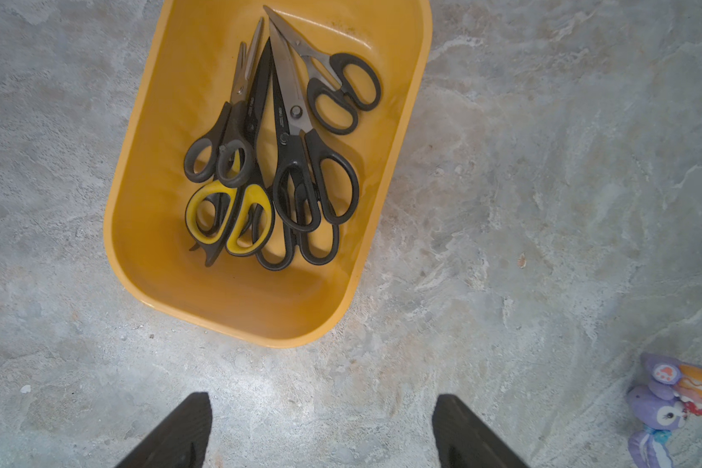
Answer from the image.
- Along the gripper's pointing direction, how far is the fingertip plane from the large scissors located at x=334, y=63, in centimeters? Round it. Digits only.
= 21
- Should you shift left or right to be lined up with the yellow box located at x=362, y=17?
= right
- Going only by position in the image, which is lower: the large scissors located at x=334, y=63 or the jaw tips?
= the jaw tips
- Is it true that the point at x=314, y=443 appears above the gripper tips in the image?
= no
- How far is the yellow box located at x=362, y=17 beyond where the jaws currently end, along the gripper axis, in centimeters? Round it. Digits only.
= 22
